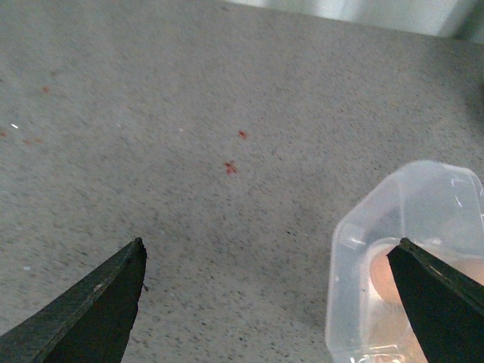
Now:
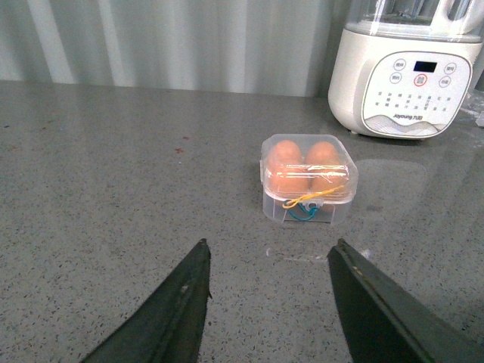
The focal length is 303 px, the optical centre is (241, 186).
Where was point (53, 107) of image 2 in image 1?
[63, 36]
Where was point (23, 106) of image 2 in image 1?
[23, 31]
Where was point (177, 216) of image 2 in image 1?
[213, 351]
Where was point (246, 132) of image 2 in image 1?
[337, 129]
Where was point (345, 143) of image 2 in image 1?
out of view
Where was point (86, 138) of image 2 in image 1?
[99, 119]
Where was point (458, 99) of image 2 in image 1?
out of view
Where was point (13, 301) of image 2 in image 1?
out of view
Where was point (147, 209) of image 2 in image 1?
[169, 325]
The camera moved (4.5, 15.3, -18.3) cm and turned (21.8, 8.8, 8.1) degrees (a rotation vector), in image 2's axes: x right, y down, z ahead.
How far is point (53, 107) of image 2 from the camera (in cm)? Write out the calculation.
Same point in image 1: (63, 36)
Lens distortion: small
Without the rotation = (63, 36) rotated by (-21.8, -8.8, -8.1) degrees = (3, 182)
Parallax in y = 182 − 107 = 75 px
Pixels from centre = 182 − 186 = -4 px
Depth = (focal length × move down − pixels from centre × move ahead) / parallax = (303 × 15.3 − (-4) × (-18.3)) / 75 = (4635.9 − 73.2) / 75 = 4562.7 / 75 = 60.8 cm
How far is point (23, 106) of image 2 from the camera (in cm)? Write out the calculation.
Same point in image 1: (23, 31)
Lens distortion: small
Without the rotation = (23, 31) rotated by (-21.8, -8.8, -8.1) degrees = (-42, 182)
Parallax in y = 182 − 106 = 76 px
Pixels from centre = 182 − 186 = -4 px
Depth = (focal length × move down − pixels from centre × move ahead) / parallax = (303 × 15.3 − (-4) × (-18.3)) / 76 = (4635.9 − 73.2) / 76 = 4562.7 / 76 = 60.0 cm
